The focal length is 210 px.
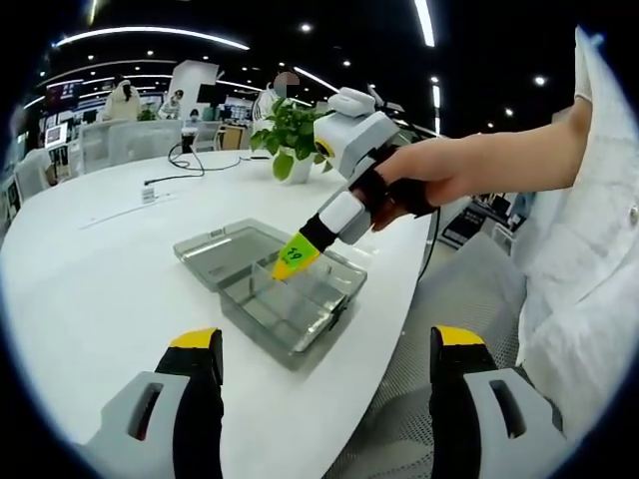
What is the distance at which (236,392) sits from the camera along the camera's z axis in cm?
14.5

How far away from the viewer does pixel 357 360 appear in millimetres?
211

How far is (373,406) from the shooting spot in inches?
6.65

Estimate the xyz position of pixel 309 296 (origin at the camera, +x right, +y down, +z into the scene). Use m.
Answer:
(-0.021, 0.080, 0.286)

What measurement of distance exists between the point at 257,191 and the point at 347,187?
500mm

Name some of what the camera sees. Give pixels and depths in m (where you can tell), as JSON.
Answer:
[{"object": "table", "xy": [91, 280]}, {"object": "open plastic box", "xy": [285, 300], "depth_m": 0.268}]

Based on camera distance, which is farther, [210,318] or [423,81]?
[423,81]

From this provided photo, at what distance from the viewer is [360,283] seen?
26.5 cm

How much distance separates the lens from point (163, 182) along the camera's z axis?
511 mm

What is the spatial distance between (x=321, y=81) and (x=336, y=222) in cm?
557.1

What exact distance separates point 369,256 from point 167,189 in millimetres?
580

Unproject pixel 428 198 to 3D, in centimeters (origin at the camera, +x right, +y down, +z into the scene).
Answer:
(10.3, -4.1, 18.8)

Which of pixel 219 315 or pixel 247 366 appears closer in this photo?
pixel 247 366

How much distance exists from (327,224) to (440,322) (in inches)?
8.20

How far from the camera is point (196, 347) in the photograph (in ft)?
0.228

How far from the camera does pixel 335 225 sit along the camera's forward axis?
16.9 cm

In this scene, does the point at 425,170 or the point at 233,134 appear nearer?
the point at 425,170

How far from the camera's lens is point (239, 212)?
460mm
